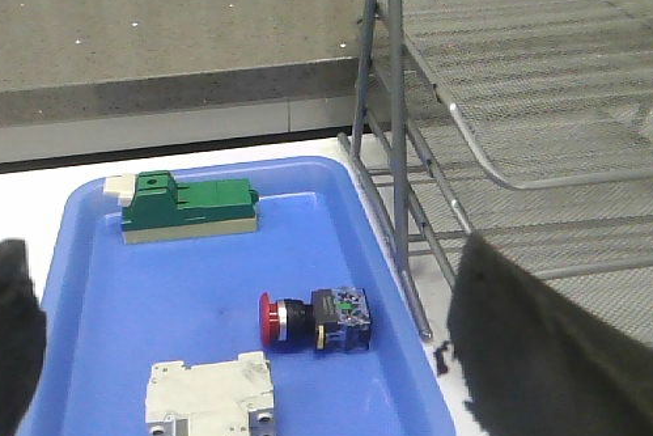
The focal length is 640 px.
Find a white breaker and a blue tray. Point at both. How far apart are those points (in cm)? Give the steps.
White breaker: at (210, 410), depth ≈ 37.8 cm
Blue tray: at (364, 419), depth ≈ 40.6 cm
Gap across the image ≈ 9.7 cm
Depth gap = 40.6 - 37.8 = 2.8 cm
Distance = sqrt(gap across the image^2 + depth gap^2) = sqrt(9.7^2 + 2.8^2) = 10.1 cm
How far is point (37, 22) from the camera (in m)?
0.780
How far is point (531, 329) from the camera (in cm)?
8.2
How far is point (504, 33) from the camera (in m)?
0.532
